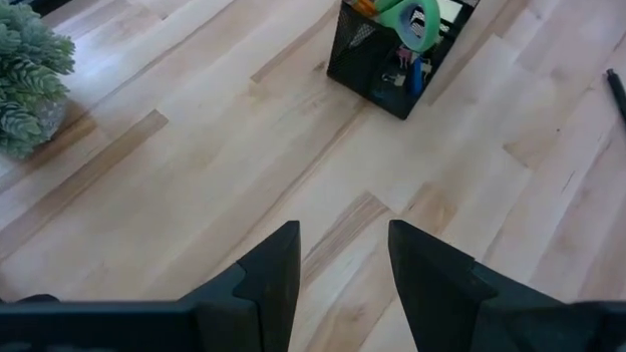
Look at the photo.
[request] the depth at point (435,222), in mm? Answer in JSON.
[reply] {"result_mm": 321}
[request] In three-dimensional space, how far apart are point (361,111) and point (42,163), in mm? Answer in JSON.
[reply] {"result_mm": 325}
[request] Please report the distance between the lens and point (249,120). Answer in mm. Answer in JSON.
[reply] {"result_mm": 347}
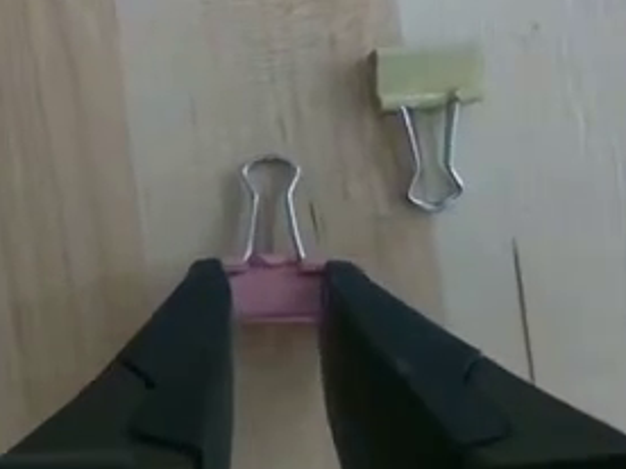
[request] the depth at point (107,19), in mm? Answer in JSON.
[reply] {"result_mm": 104}
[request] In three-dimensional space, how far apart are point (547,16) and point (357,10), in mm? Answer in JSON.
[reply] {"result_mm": 28}
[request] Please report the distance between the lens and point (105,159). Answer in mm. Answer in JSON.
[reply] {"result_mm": 104}
